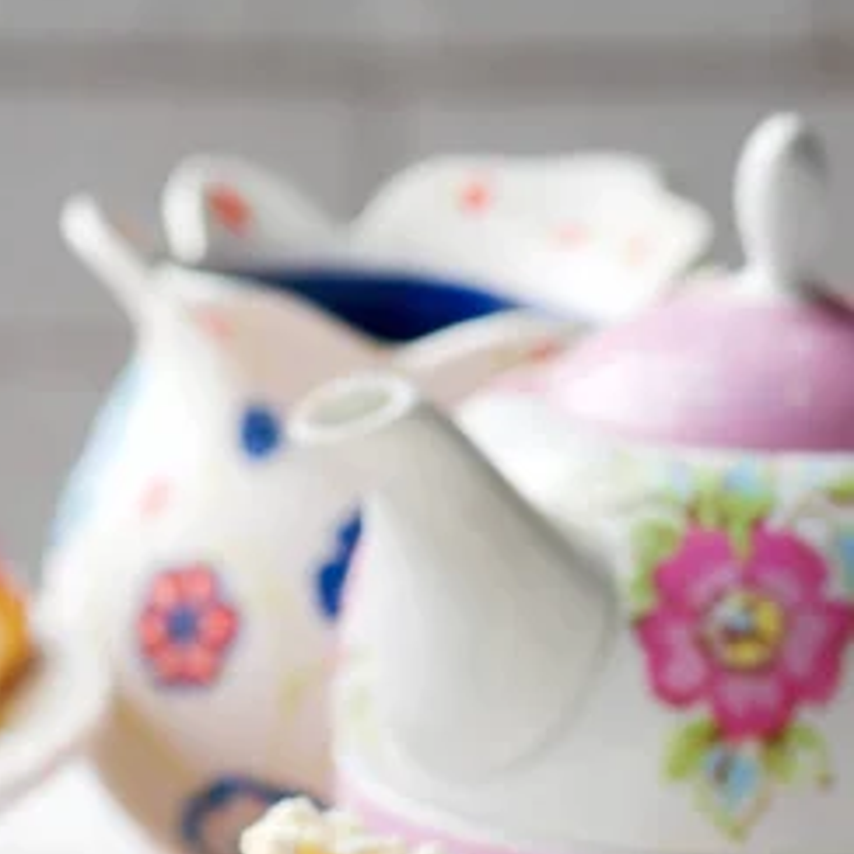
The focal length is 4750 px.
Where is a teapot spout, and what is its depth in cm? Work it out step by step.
Position in the image: (453, 589)
Endpoints: (365, 376), (526, 757)
Span in pixels = sqrt((526 - 365)^2 + (757 - 376)^2) = 414 px
True span: about 6.1 cm
Distance from the camera = focal length * true span / span in pixels = 4750 * 6.1 / 414 = 70.0 cm
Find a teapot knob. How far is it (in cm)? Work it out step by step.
Position in the image: (782, 208)
Endpoints: (782, 113), (782, 295)
Span in pixels = 295 - 113 = 182 px
True span: about 2.8 cm
Distance from the camera = focal length * true span / span in pixels = 4750 * 2.8 / 182 = 73.1 cm
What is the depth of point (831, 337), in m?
0.716
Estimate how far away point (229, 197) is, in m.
0.838
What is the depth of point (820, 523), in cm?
69.6
